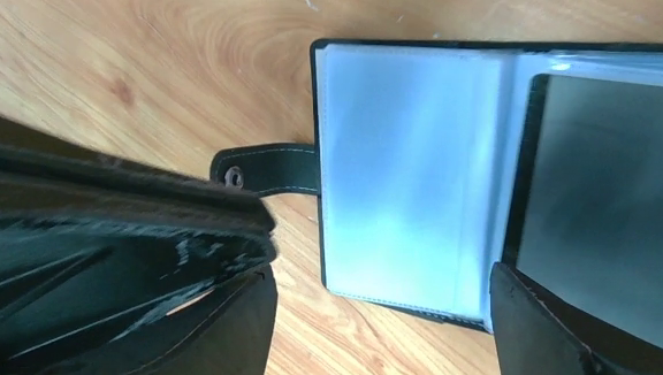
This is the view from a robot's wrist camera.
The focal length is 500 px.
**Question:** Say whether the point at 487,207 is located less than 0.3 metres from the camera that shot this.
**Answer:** Yes

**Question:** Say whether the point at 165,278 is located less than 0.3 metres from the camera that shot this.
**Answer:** Yes

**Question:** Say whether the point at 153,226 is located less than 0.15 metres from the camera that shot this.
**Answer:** Yes

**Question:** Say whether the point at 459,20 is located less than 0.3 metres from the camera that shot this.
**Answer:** Yes

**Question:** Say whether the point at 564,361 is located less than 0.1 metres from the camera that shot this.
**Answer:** Yes

